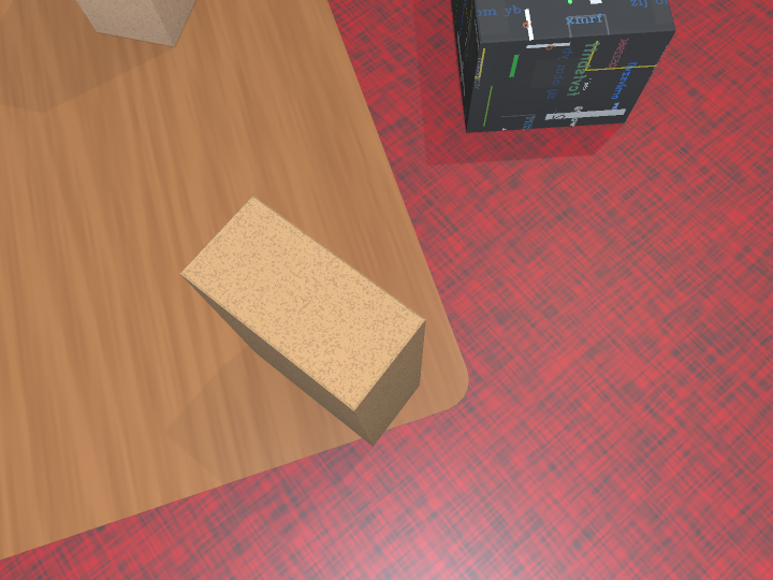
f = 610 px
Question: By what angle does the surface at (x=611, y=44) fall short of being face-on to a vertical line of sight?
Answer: 90°.

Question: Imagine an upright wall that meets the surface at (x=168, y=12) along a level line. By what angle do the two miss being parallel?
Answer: 0°.

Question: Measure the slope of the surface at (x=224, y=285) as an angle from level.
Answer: 0°.

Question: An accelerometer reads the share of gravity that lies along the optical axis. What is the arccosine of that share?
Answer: 20°.

